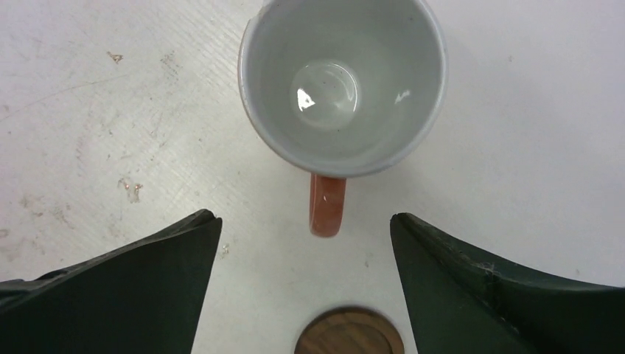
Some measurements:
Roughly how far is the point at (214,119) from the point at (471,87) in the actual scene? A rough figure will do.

Looks like 19 cm.

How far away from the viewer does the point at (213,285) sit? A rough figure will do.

25 cm.

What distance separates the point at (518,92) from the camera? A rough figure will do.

It's about 23 cm away.

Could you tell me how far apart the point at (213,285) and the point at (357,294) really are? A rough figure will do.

roughly 11 cm

